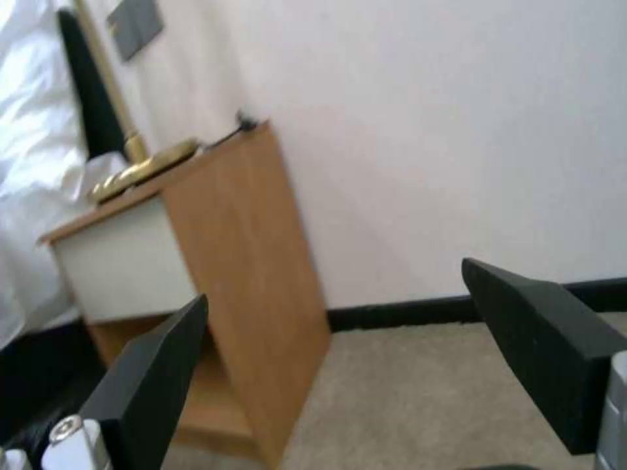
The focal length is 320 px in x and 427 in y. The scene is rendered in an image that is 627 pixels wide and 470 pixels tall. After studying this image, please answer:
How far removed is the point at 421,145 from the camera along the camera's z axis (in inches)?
23.61

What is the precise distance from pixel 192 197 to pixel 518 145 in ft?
1.760

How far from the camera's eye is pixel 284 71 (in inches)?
26.26

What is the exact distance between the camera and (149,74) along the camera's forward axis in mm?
820

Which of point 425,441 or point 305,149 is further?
point 305,149

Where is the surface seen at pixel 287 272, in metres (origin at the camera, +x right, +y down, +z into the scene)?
(-0.053, 0.066, 0.678)

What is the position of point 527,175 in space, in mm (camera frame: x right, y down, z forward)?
(365, -70, 541)

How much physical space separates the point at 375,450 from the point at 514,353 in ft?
1.621

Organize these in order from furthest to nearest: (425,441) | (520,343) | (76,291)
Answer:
1. (76,291)
2. (425,441)
3. (520,343)

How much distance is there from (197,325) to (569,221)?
63.6 centimetres

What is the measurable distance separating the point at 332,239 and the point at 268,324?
222mm

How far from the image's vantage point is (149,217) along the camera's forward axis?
0.477 metres

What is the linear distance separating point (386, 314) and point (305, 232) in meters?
0.235

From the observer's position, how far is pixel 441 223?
2.062ft

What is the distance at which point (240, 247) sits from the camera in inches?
22.49

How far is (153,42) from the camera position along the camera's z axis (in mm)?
786

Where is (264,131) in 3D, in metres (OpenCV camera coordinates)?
(-0.101, -0.156, 0.674)

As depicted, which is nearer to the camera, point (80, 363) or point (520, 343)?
point (520, 343)

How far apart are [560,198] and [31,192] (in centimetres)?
104.8

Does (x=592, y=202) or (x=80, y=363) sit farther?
(x=80, y=363)

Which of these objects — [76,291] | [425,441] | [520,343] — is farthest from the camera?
[76,291]

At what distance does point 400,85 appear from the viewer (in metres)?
0.581

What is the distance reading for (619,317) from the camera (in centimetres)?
53.4
